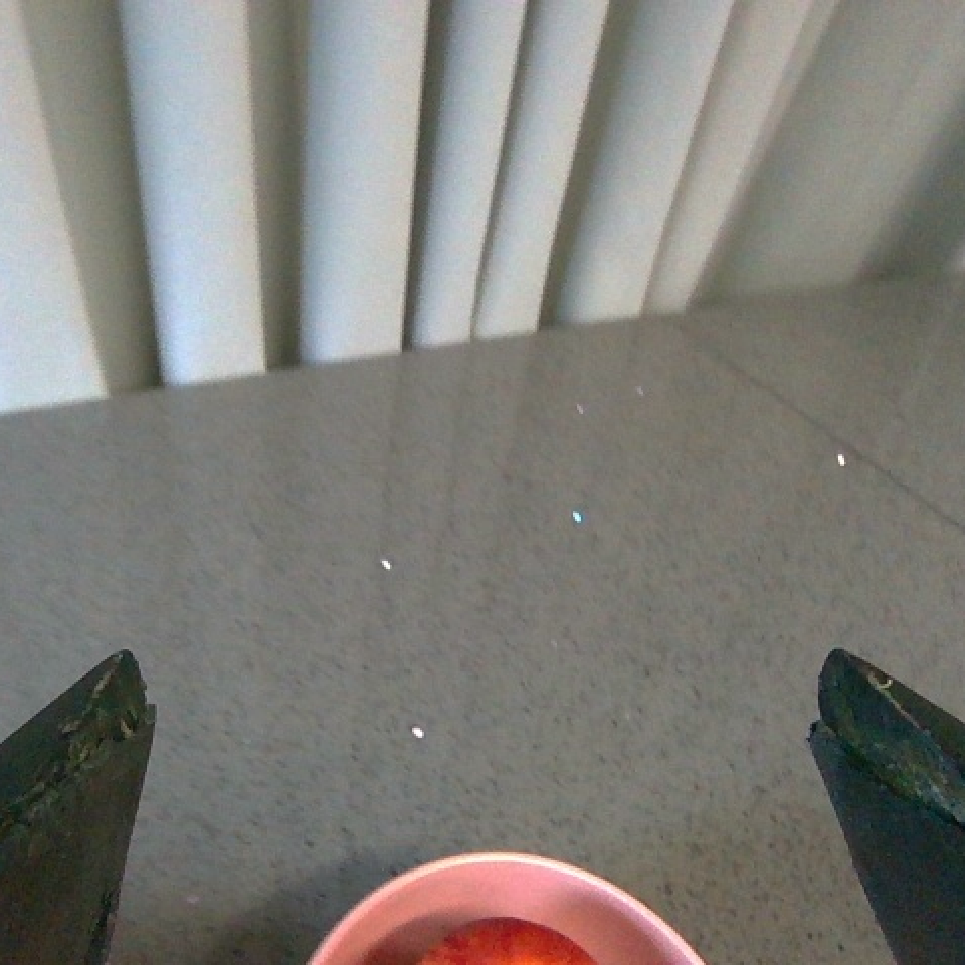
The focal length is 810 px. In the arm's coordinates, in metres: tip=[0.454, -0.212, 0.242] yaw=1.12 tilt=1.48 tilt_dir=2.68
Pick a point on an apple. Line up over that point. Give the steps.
Apple: at (527, 935)
Spot straight below the gripper: below the picture
Gap right in the picture ≈ 0.046 m
Gap up in the picture ≈ 0.043 m
Picture right, in the arm's axes = (cos(yaw), sin(yaw)) = (cos(1.12), sin(1.12)) = (0.436, 0.900)
Picture up, in the arm's axes = (-sin(yaw), cos(yaw)) = (-0.900, 0.436)
Move = gap right * picture right + gap up * picture up = 0.046 * (0.436, 0.900) + 0.043 * (-0.900, 0.436) = (-0.019, 0.060) m
New position = tip + move = (0.454, -0.212) + (-0.019, 0.060) = (0.435, -0.152) m
Length of the move = sqrt((-0.019)^2 + 0.060^2) = 0.063 m
Lined up to begin with (within 0.02 m)? 0.063 >= 0.02, so no
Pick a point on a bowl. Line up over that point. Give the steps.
Bowl: at (421, 905)
Spot straight below the gripper: below the picture
Gap right in the picture ≈ 0.017 m
Gap up in the picture ≈ 0.055 m
Picture right, in the arm's axes = (cos(yaw), sin(yaw)) = (cos(1.12), sin(1.12)) = (0.436, 0.900)
Picture up, in the arm's axes = (-sin(yaw), cos(yaw)) = (-0.900, 0.436)
Move = gap right * picture right + gap up * picture up = 0.017 * (0.436, 0.900) + 0.055 * (-0.900, 0.436) = (-0.042, 0.039) m
New position = tip + move = (0.454, -0.212) + (-0.042, 0.039) = (0.412, -0.173) m
Length of the move = sqrt((-0.042)^2 + 0.039^2) = 0.057 m
Lined up to begin with (within 0.02 m)? 0.057 >= 0.02, so no
